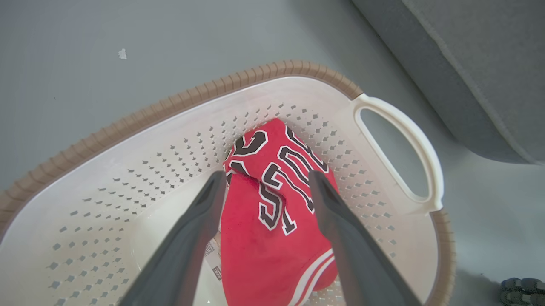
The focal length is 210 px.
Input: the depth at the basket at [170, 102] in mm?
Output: approximately 127 mm
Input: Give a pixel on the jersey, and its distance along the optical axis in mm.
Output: [272, 230], 176 mm
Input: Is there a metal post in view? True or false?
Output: false
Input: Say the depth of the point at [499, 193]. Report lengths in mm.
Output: approximately 404 mm
